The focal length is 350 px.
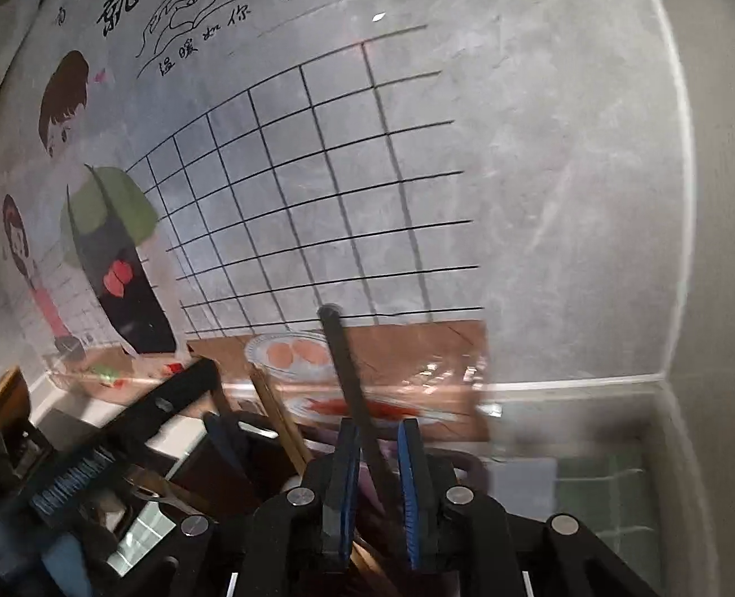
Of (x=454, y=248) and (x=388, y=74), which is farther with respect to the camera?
(x=454, y=248)

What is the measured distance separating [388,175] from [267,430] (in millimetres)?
174

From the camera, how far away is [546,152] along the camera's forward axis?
0.164 m

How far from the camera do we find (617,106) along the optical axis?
0.134 meters

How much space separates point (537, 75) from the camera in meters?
0.144

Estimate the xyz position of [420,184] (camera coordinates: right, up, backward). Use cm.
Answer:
(3.1, 6.9, -19.8)

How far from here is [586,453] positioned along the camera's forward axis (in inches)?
8.45

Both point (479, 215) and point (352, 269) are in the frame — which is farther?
point (352, 269)

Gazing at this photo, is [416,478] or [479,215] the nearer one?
[416,478]

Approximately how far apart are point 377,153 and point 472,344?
146mm

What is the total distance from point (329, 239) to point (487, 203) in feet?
0.349

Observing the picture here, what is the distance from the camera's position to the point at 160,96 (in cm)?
21.0

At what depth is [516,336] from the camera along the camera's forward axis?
0.746 ft

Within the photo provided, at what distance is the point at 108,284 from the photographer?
0.355 meters

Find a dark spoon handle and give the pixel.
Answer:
(346, 369)

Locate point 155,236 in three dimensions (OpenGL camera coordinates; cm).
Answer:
(-20.3, 6.5, -28.7)

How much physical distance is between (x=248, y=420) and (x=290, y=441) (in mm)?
54

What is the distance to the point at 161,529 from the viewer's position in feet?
0.791
